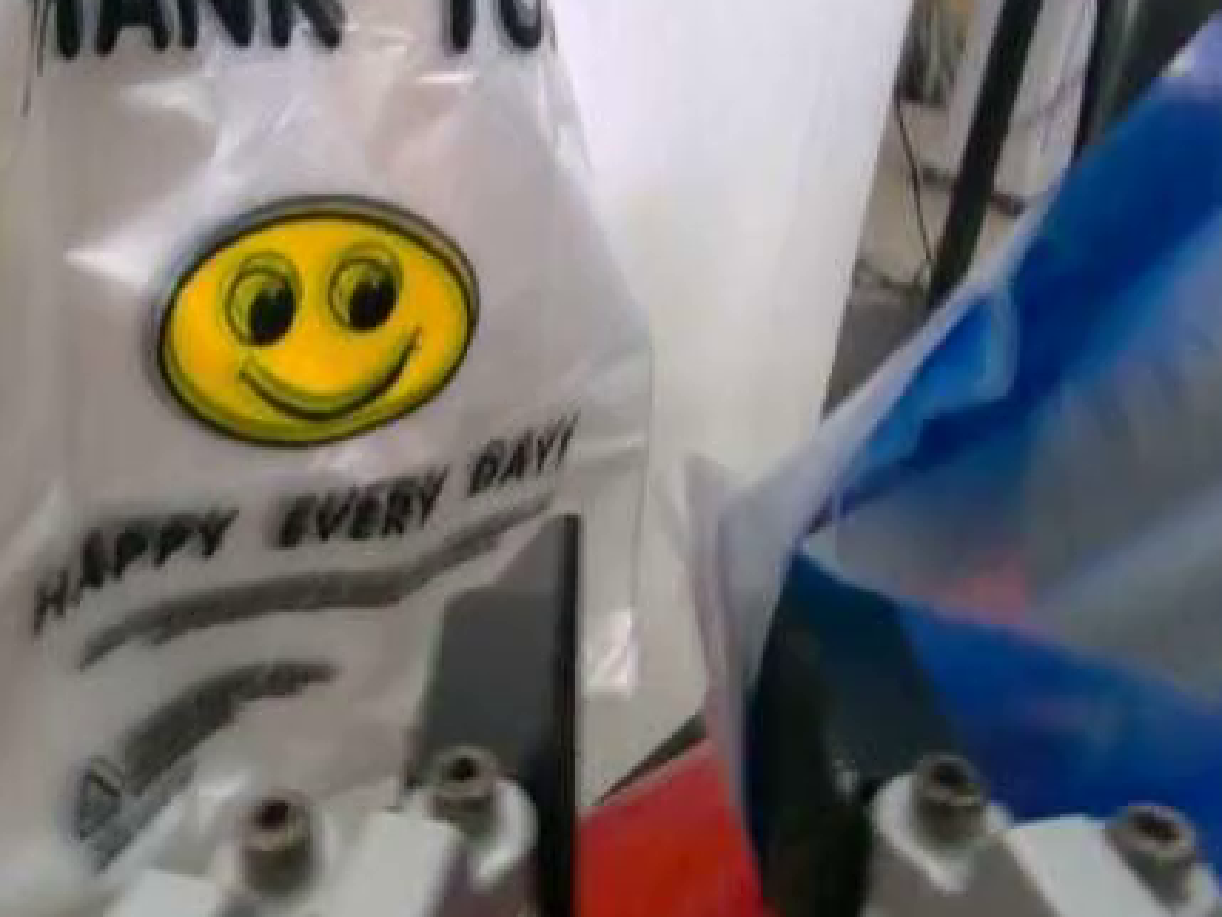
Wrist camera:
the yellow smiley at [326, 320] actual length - 107 mm
